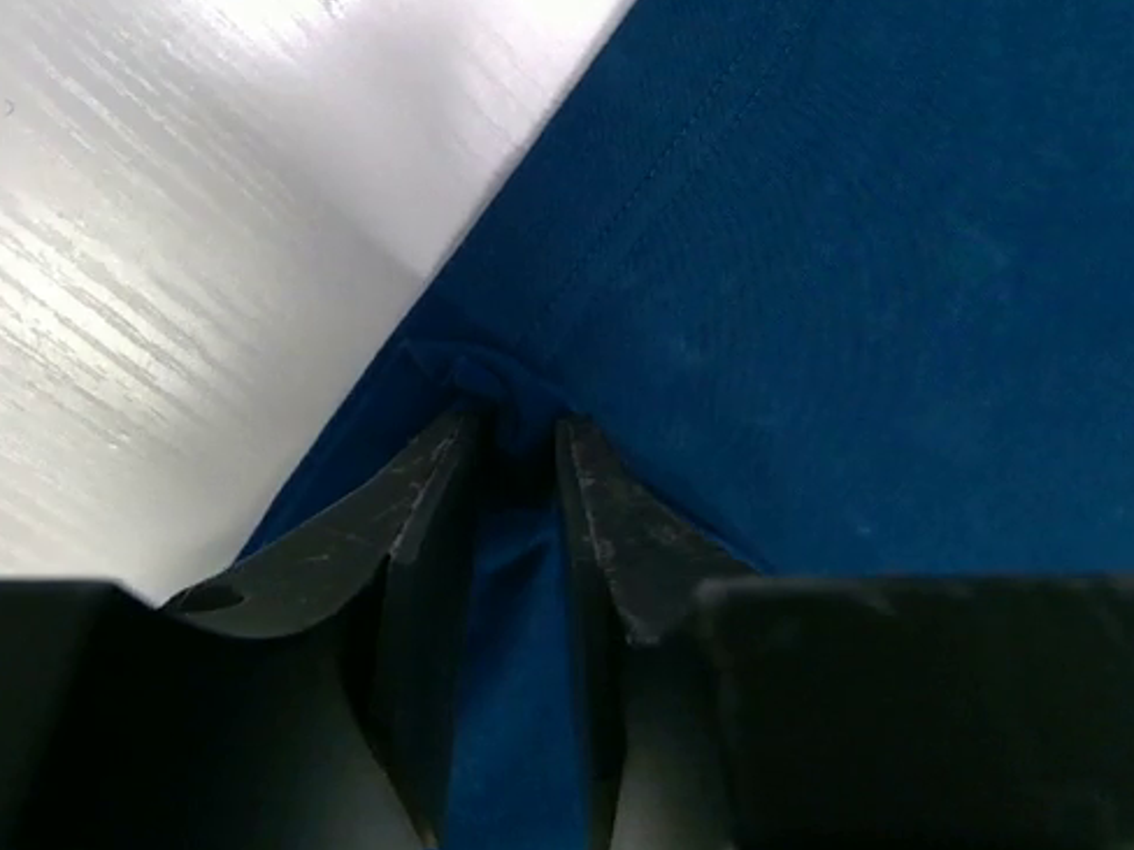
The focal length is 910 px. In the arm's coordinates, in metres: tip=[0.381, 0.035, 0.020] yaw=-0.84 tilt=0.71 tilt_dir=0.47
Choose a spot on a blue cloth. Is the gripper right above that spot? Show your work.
Blue cloth: at (895, 235)
Where the gripper would land: (512, 430)
Offset right in the image ≈ 0.068 m
Offset up in the image ≈ 0.030 m
Image right, in the arm's axes = (cos(yaw), sin(yaw)) = (cos(-0.84), sin(-0.84)) = (0.667, -0.745)
Image up, in the arm's axes = (-sin(yaw), cos(yaw)) = (0.745, 0.667)
Move = offset right × image right + offset up × image up = 0.068 × (0.667, -0.745) + 0.030 × (0.745, 0.667) = (0.068, -0.031) m
Goal = tip + move = (0.381, 0.035) + (0.068, -0.031) = (0.449, 0.004) m
Length of the move = √(0.068² + (-0.031)²) = 0.075 m
Lined up (within 0.02 m)? 0.075 ≥ 0.02, so no
